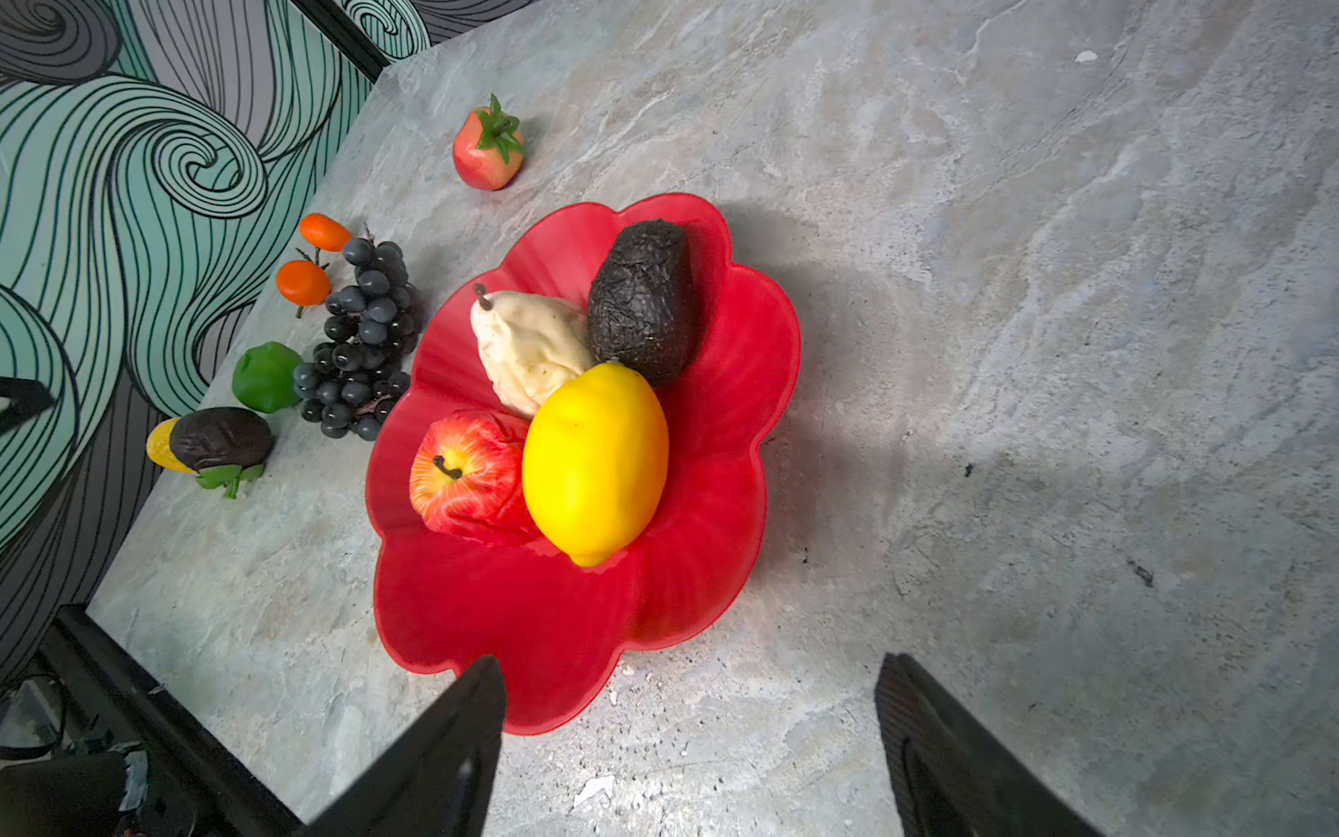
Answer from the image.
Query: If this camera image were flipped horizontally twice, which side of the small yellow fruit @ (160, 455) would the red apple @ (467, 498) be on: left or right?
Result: Right.
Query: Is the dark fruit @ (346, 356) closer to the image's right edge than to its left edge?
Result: No.
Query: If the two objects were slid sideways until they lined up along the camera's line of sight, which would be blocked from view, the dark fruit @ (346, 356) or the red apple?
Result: The dark fruit.
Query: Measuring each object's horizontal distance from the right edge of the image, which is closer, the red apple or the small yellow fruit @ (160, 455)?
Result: The red apple.
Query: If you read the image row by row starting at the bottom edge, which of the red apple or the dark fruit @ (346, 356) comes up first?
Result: The red apple.
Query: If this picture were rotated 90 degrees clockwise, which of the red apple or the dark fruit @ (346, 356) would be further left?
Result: The red apple.
